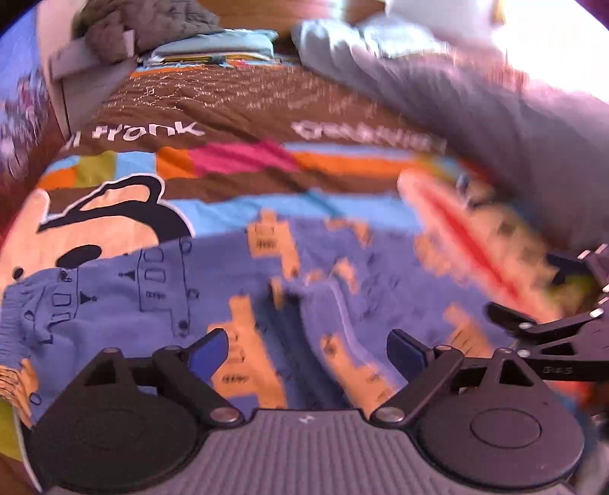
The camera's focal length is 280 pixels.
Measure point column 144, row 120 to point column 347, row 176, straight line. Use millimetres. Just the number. 399
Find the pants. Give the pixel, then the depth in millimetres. column 126, row 301, 161mm
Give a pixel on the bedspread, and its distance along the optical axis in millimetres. column 236, row 114, 498mm
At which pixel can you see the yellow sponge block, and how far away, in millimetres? Not in the image
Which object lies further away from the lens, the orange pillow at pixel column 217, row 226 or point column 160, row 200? Not found
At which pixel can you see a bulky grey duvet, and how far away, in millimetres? column 476, row 103, 489mm
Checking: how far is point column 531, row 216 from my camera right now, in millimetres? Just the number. 443
